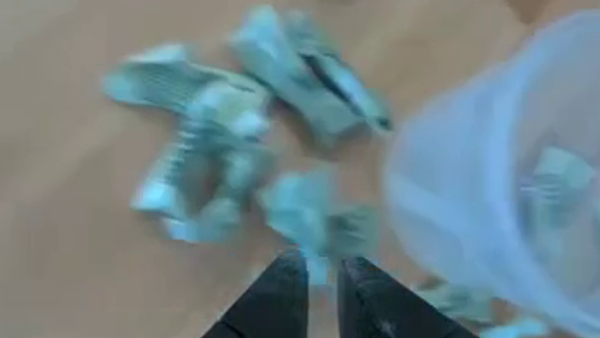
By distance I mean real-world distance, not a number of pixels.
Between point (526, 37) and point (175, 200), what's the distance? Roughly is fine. 8 in
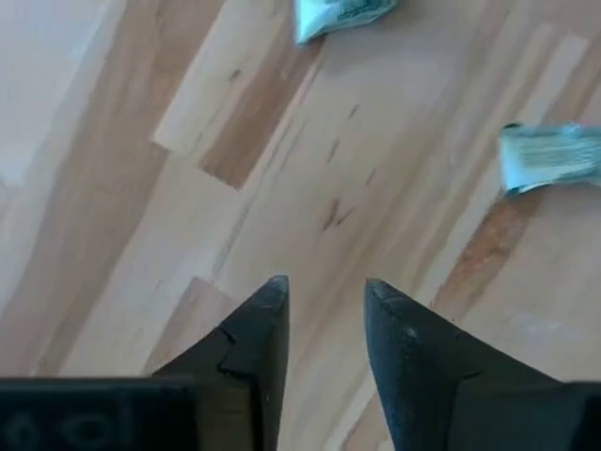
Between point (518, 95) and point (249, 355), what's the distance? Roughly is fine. 6 in
